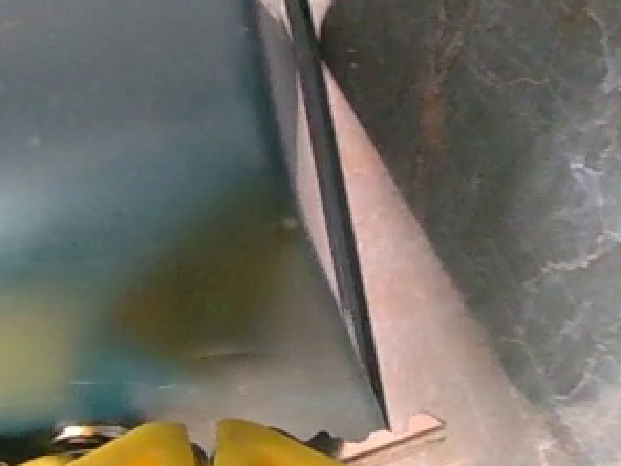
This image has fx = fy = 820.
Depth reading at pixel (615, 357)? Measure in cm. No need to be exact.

14 cm.

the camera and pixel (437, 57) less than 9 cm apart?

No.

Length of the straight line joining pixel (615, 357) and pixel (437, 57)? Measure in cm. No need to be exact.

7 cm.

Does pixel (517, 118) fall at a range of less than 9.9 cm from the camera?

No.

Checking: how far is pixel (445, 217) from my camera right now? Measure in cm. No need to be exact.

19 cm.

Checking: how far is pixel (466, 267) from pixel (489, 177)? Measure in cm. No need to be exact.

3 cm.

